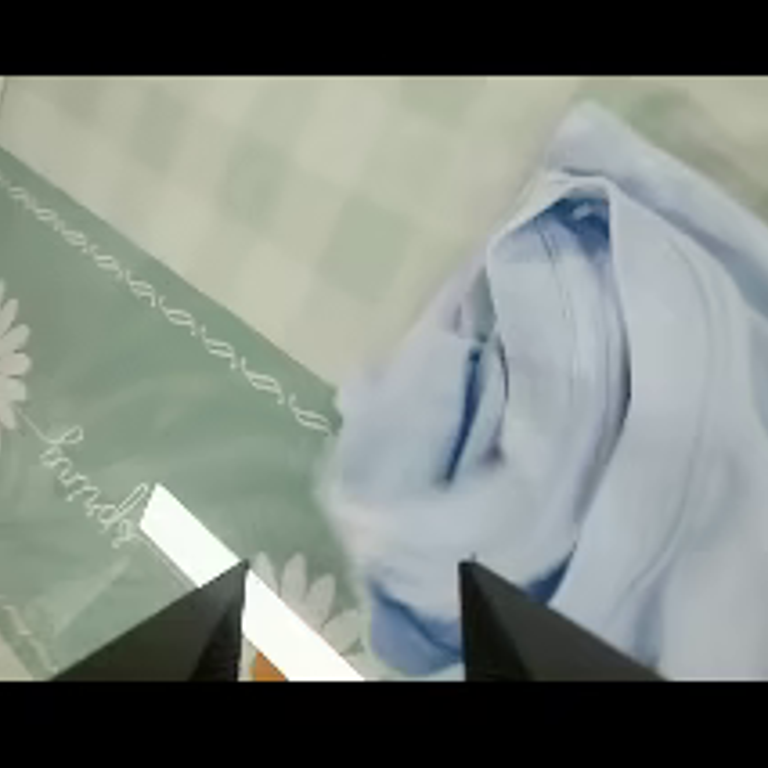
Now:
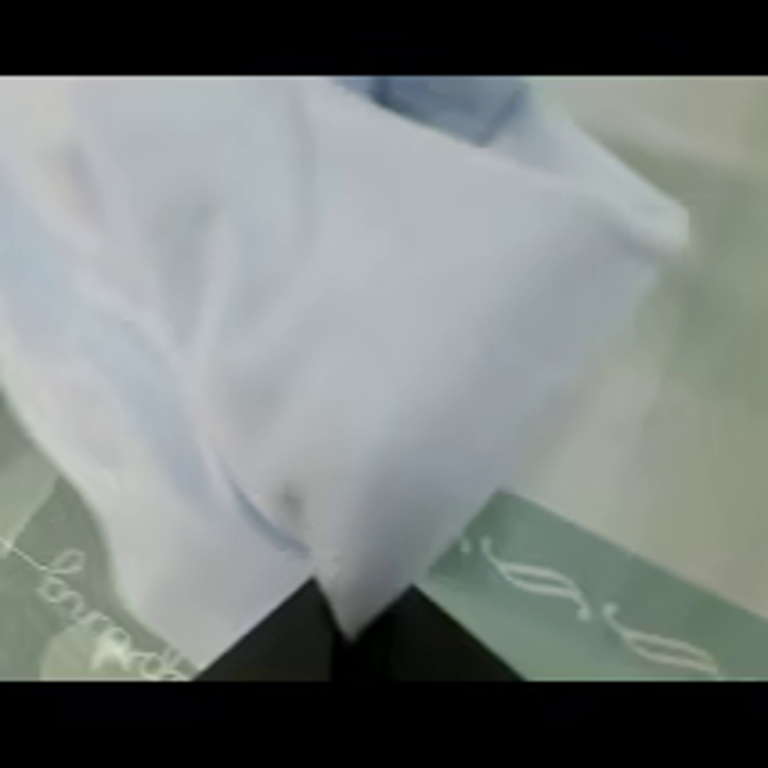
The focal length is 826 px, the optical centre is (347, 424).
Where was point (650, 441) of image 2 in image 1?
out of view
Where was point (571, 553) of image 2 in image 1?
out of view
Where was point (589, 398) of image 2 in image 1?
out of view
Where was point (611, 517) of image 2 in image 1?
out of view
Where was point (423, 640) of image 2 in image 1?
on the gripper
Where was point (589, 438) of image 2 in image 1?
out of view
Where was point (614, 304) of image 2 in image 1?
out of view
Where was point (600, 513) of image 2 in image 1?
out of view
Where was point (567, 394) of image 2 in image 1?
out of view
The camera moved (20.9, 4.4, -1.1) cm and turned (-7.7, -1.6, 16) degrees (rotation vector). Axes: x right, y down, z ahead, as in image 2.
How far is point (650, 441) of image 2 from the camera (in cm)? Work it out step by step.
Match in image 1: out of view, so can't triangulate
Depth by eye: about 17.1 cm
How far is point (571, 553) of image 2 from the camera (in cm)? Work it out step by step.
Match in image 1: out of view, so can't triangulate
Depth by eye: about 18.7 cm
